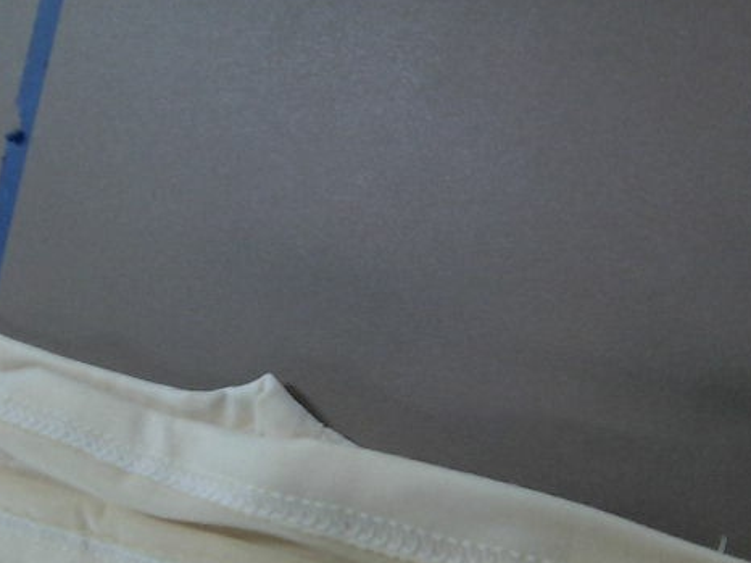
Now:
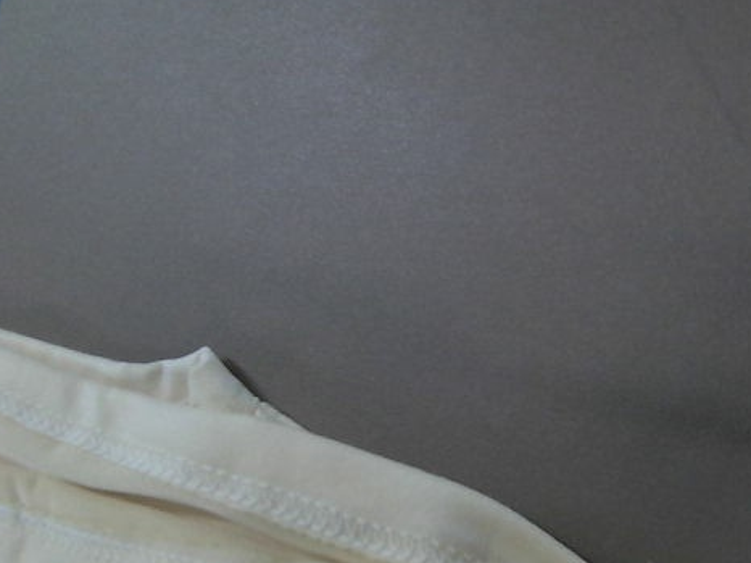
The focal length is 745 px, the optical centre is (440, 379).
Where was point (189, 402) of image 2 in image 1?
[254, 429]
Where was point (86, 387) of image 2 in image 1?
[152, 417]
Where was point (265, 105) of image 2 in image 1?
[324, 133]
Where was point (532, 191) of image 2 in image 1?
[601, 215]
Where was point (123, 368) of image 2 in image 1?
[187, 396]
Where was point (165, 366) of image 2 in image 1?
[228, 394]
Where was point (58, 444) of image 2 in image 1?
[127, 474]
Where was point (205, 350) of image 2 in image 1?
[268, 377]
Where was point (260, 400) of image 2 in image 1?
[324, 426]
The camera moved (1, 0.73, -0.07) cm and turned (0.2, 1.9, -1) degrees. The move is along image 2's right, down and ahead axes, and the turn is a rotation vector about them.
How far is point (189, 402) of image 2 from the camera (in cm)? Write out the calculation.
Match in image 1: (254, 429)
Lens distortion: small
With the camera's turn undone = (254, 429) rotated by (-0.2, -1.9, 1) degrees = (227, 429)
Parallax in x = 227 - 189 = 38 px
Pixels from centre = 227 - 440 = -213 px
Depth = (focal length * move right - pixels from centre * move ahead) / parallax = (745 * 1 - (-213) * (-0.07)) / 38 = (745 - 14.91) / 38 = 730.09 / 38 = 19.2 cm
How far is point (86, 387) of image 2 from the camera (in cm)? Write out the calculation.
Match in image 1: (152, 417)
Lens distortion: small
With the camera's turn undone = (152, 417) rotated by (-0.2, -1.9, 1) degrees = (123, 415)
Parallax in x = 123 - 86 = 37 px
Pixels from centre = 123 - 440 = -317 px
Depth = (focal length * move right - pixels from centre * move ahead) / parallax = (745 * 1 - (-317) * (-0.07)) / 37 = (745 - 22.19) / 37 = 722.81 / 37 = 19.5 cm
